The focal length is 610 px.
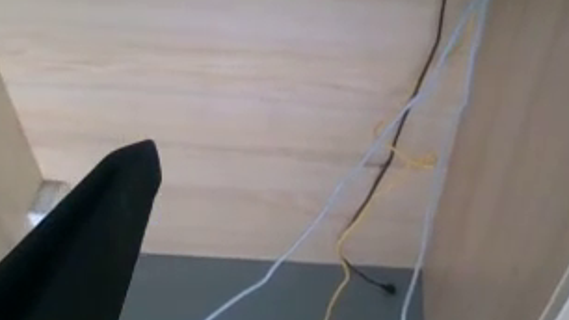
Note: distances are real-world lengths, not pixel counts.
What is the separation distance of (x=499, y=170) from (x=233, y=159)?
52.7 cm

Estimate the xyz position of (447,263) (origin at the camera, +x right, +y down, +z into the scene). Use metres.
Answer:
(0.276, 0.176, 1.027)

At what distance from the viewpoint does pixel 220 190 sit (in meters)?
1.207

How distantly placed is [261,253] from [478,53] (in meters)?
0.652

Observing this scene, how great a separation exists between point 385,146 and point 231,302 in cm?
46.0

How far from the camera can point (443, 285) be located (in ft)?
3.454

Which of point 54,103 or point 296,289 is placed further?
point 296,289

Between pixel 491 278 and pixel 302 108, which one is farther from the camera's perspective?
pixel 302 108

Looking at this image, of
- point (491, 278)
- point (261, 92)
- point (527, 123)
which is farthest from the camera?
point (261, 92)

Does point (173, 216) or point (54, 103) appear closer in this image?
point (54, 103)

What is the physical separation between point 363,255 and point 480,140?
50.7cm

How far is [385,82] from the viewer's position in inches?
38.53

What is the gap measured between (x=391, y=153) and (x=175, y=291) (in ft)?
1.753

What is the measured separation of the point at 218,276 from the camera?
1.313 metres

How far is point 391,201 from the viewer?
1.168 meters

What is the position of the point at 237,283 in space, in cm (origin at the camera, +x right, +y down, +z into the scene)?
(-9.1, 25.7, 129.9)

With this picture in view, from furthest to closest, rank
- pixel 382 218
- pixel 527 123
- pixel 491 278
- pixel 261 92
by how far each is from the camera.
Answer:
pixel 382 218
pixel 261 92
pixel 491 278
pixel 527 123

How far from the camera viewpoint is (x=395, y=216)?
3.916ft

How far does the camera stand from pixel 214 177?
1.183 m

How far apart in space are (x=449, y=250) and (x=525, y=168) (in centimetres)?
39.4

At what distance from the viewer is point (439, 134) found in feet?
3.399

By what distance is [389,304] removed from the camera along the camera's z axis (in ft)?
4.070

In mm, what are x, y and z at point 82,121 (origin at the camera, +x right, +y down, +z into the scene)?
(-336, -61, 1121)
